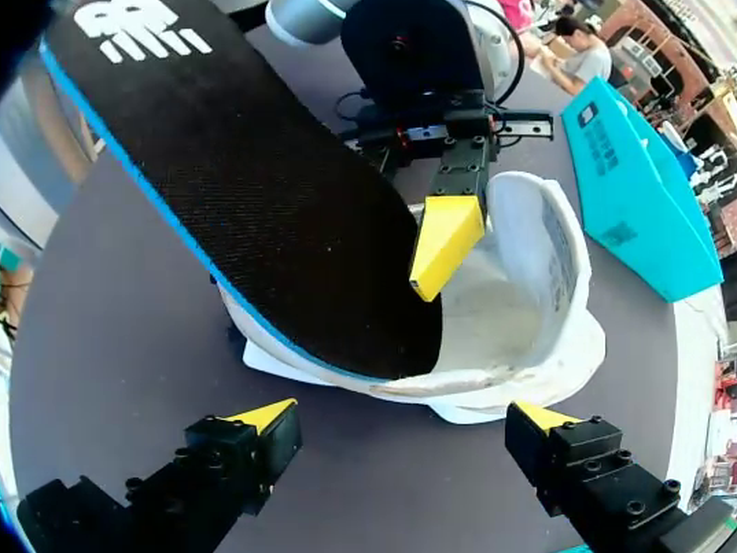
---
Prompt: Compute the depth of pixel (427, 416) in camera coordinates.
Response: 19.5 cm.

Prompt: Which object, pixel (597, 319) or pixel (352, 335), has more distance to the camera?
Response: Pixel (597, 319).

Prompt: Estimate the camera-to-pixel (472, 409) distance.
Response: 17.1 cm.

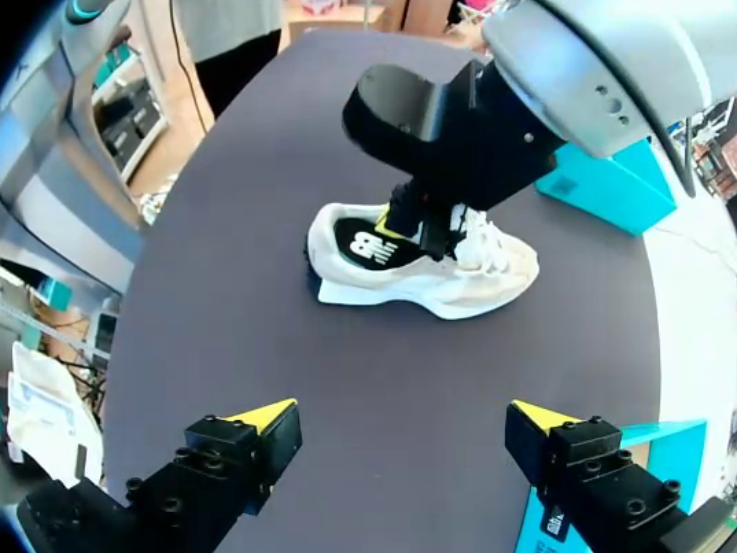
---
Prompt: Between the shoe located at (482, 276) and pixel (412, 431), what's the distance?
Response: 19.6 cm.

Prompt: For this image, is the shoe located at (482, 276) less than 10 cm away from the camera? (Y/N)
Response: N.

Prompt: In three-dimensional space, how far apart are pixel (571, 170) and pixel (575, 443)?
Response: 48.0 cm.

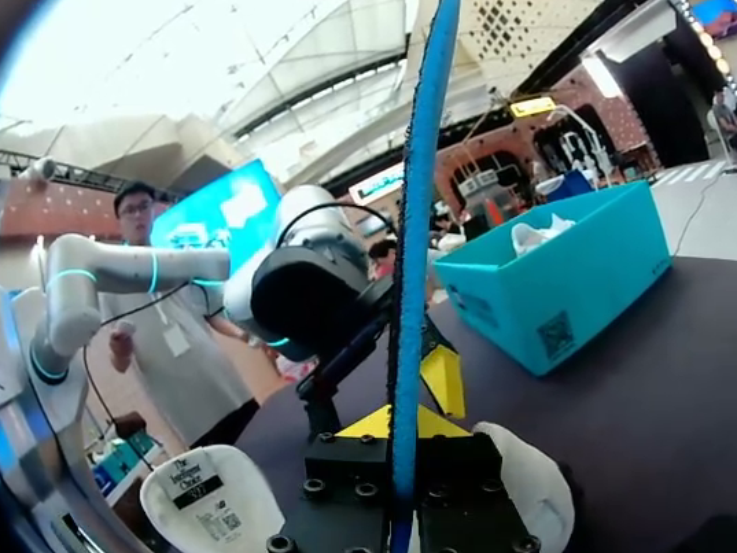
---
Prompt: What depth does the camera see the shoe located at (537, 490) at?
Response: 8.3 cm.

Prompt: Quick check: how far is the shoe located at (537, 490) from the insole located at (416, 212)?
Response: 12.3 cm.

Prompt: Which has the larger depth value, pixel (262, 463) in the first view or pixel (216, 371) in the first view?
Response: Pixel (216, 371) in the first view.

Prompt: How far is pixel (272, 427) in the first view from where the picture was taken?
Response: 7.9 cm.

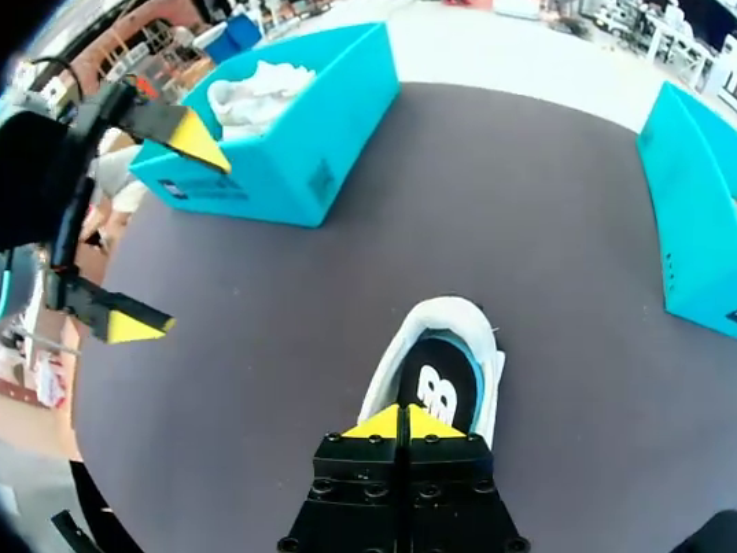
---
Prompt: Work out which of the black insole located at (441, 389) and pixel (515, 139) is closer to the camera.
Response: The black insole located at (441, 389).

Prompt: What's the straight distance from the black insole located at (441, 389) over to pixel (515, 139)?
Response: 33.7 cm.

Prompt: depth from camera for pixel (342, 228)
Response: 32.2 cm.

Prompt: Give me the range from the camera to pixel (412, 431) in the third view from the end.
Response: 29.8 cm.

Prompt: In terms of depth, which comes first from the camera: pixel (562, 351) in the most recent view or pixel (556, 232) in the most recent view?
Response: Pixel (562, 351) in the most recent view.

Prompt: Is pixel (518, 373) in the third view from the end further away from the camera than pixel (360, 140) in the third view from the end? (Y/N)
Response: Y.

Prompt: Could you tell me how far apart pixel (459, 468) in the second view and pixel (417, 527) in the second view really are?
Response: 9.6 cm.

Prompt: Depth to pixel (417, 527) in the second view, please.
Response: 24.9 cm.

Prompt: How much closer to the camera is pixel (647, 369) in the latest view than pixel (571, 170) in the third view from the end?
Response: 19.9 cm.

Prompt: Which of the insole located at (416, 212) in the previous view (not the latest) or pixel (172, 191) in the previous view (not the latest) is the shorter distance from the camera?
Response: The insole located at (416, 212) in the previous view (not the latest).

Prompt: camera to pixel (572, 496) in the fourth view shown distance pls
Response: 15.2 cm.

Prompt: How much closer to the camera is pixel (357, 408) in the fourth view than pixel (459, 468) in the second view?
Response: 4.0 cm.

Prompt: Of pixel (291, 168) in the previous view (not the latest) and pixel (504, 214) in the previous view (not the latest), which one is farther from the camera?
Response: Pixel (291, 168) in the previous view (not the latest).

